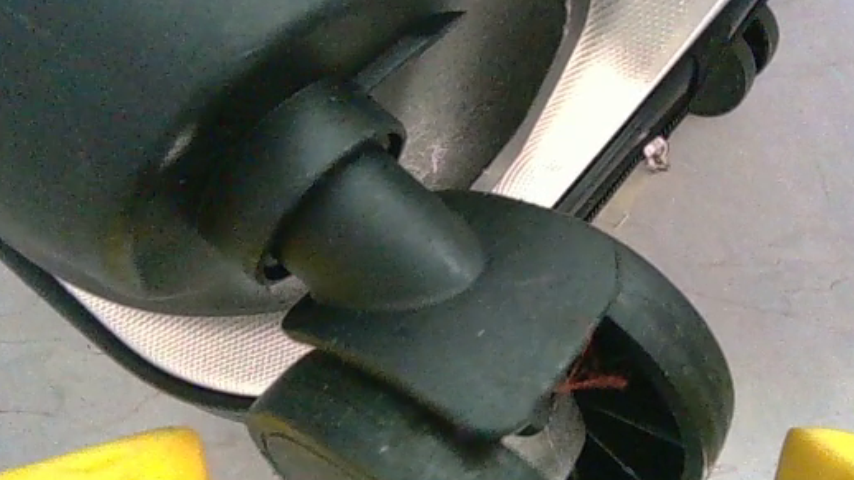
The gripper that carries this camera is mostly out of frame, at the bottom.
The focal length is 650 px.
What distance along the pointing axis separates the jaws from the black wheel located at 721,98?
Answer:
approx. 27.5 cm
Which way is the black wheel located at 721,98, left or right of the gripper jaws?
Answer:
right
